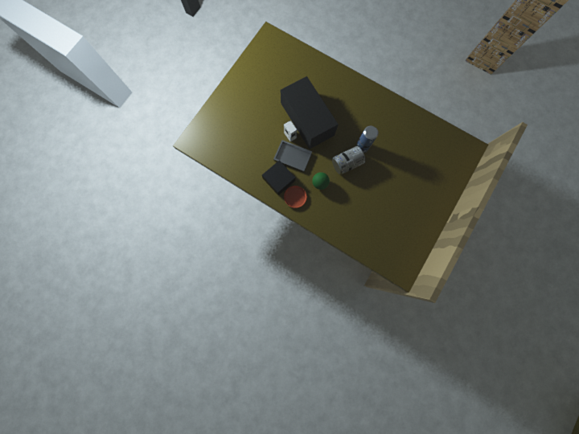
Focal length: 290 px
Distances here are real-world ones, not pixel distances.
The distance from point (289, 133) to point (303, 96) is 15 cm.
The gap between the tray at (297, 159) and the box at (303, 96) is 1 cm.
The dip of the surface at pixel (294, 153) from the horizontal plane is 0°.
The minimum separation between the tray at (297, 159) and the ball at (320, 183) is 5 cm.
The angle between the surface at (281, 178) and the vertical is 90°.
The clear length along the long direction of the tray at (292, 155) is 12 cm.
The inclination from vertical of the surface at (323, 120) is 90°.
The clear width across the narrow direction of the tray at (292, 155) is 8 cm.
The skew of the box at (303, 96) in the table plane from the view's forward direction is 32°.
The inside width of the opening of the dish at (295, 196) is 9 cm.
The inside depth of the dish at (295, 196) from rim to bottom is 1 cm.
